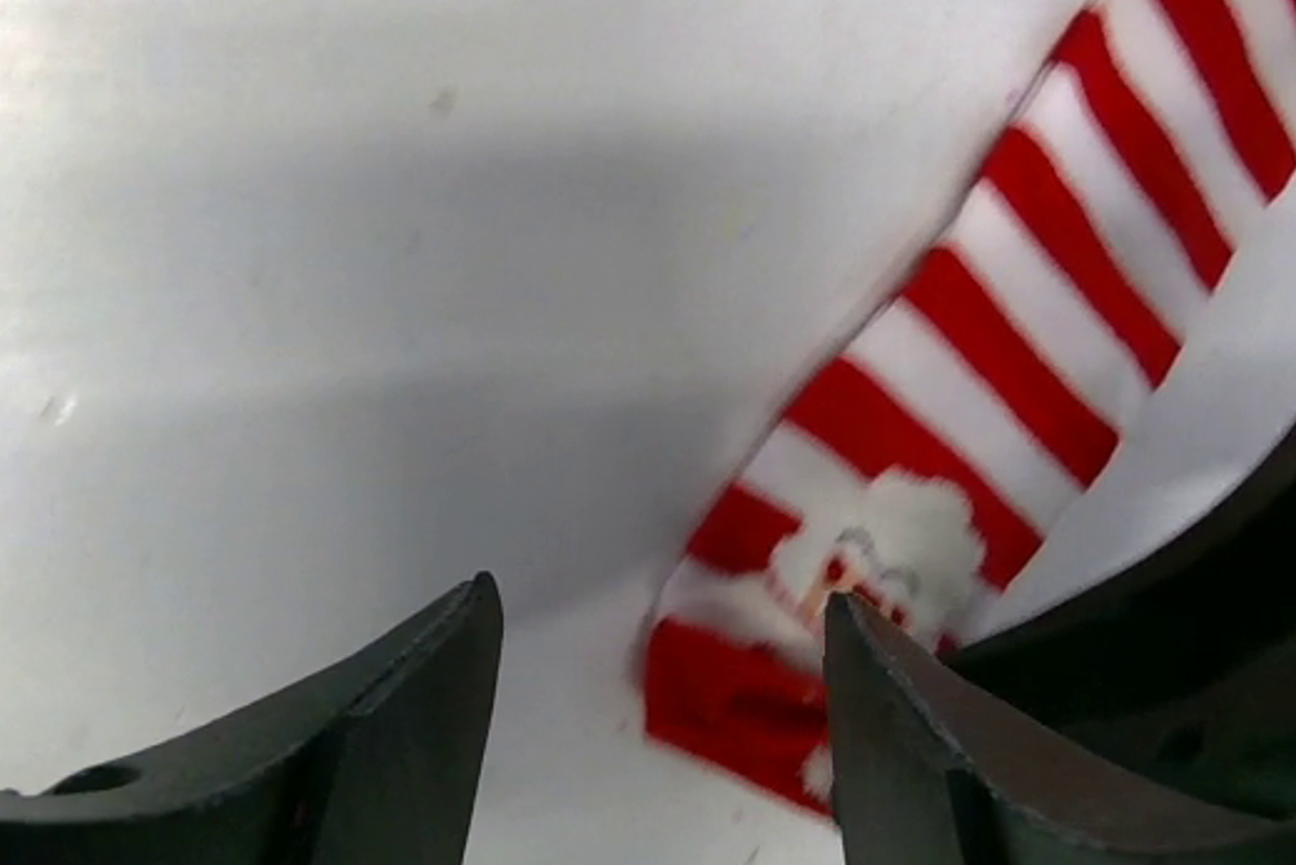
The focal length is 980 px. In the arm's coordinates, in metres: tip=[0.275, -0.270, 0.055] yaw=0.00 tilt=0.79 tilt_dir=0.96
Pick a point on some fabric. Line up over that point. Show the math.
Fabric: at (928, 459)
Where the gripper would land: (552, 530)
Error right in the image ~ 0.091 m
Error up in the image ~ 0.005 m
Image right, in the arm's axes = (cos(yaw), sin(yaw)) = (cos(0.00), sin(0.00)) = (1.000, 0.000)
Image up, in the arm's axes = (-sin(yaw), cos(yaw)) = (0.000, 1.000)
Move = error right * image right + error up * image up = 0.091 * (1.000, 0.000) + 0.005 * (0.000, 1.000) = (0.091, 0.005) m
New position = tip + move = (0.275, -0.270) + (0.091, 0.005) = (0.366, -0.265) m
Length of the move = sqrt(0.091**2 + 0.005**2) = 0.091 m
Lined up before moving (within 0.02 m)? 0.091 >= 0.02, so no
